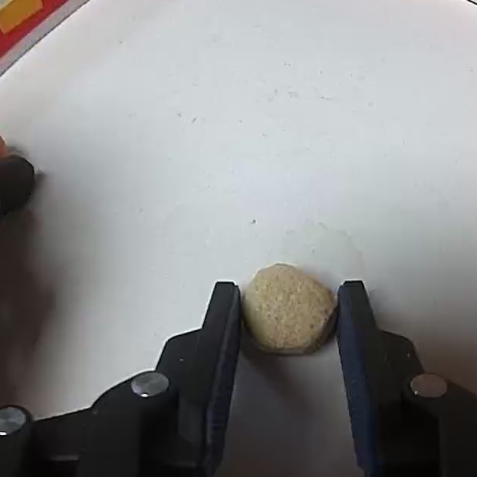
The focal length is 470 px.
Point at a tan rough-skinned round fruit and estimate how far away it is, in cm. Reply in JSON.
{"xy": [287, 307], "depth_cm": 11.5}
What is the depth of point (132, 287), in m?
0.136
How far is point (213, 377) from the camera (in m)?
0.084
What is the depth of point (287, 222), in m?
0.144
